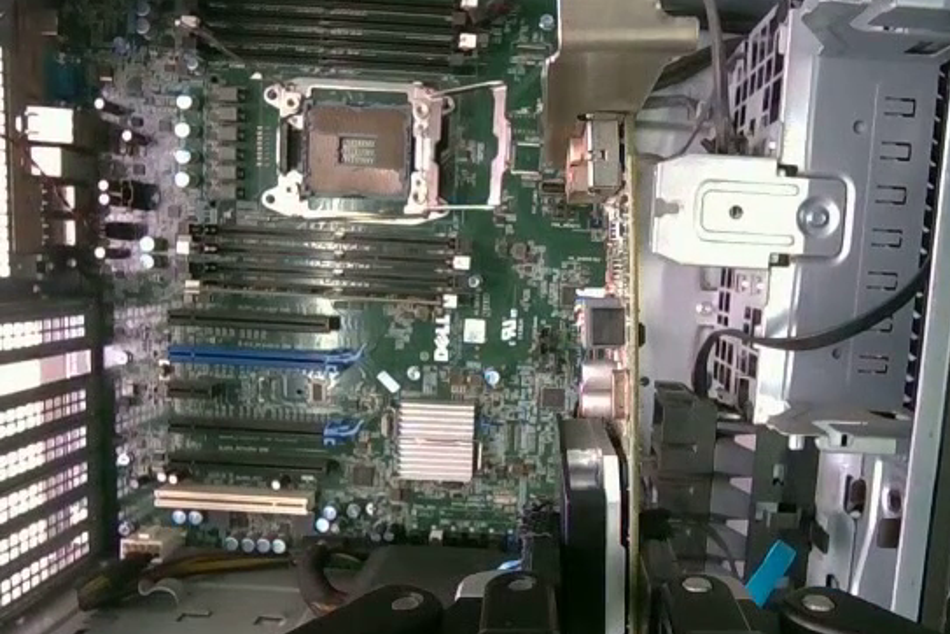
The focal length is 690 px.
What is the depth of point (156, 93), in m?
0.368
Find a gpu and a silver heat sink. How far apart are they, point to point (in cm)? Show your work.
Gpu: pixel (595, 463), depth ≈ 13.9 cm
Silver heat sink: pixel (440, 436), depth ≈ 38.4 cm
Gap across the image ≈ 8.0 cm
Depth gap = 38.4 - 13.9 = 24.5 cm
Distance = √(gap across the image² + depth gap²) = √(8.0² + 24.5²) = 25.8 cm
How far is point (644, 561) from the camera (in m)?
0.131
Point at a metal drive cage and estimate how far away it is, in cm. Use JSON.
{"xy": [788, 237], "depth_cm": 30.4}
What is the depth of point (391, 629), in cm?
9.2
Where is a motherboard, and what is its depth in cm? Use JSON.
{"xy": [440, 305], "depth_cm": 35.1}
